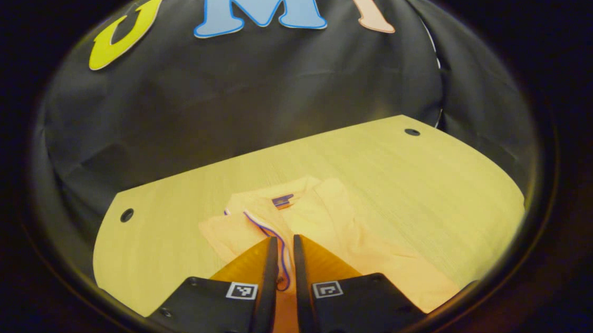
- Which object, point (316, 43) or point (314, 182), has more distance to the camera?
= point (316, 43)
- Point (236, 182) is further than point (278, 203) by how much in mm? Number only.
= 84
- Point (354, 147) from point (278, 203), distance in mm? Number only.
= 262
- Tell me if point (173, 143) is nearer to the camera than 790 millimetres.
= yep
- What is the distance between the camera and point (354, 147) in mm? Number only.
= 413
